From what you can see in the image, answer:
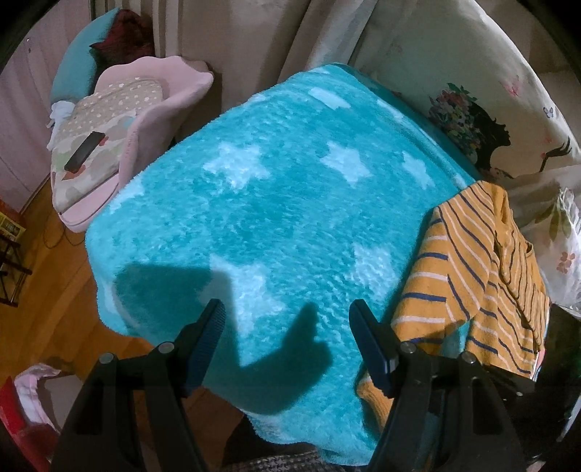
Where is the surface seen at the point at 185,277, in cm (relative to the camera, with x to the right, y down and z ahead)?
(-7.1, 2.4, 14.5)

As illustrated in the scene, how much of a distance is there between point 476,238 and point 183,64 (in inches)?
35.22

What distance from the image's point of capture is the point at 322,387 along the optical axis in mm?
140

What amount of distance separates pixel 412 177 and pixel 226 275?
0.24m

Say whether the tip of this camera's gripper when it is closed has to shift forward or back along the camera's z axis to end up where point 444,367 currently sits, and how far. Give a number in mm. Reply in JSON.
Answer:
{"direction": "back", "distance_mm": 70}

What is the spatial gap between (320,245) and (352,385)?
117 mm

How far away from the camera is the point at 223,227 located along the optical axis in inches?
6.46

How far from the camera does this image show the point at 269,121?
21.0cm

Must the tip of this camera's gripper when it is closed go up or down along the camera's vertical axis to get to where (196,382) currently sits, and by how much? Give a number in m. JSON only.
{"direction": "down", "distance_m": 0.017}

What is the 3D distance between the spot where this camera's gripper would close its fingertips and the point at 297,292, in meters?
0.03

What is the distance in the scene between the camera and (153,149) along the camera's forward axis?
1.480 feet

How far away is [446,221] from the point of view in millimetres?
222

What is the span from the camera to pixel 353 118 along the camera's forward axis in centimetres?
24.6

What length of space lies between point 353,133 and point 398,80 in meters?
0.21

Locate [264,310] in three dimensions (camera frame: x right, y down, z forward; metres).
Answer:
(-0.016, 0.047, 0.151)

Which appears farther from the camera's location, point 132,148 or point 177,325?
point 132,148

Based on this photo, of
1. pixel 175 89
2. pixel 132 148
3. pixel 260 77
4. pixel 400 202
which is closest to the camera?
pixel 400 202

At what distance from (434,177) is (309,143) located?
0.19m

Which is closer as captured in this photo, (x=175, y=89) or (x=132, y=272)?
(x=132, y=272)

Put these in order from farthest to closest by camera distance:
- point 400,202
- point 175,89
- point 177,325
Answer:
point 175,89
point 400,202
point 177,325

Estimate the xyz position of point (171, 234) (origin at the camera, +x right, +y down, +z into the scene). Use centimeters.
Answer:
(-8.7, -0.7, 15.2)

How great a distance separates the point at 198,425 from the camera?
64.2cm

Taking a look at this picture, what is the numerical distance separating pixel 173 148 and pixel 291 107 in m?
0.14

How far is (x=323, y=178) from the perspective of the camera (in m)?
0.20

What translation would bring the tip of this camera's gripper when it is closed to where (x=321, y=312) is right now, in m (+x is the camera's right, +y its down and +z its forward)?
(0.025, 0.016, 0.030)

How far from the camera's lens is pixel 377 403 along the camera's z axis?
0.13 metres
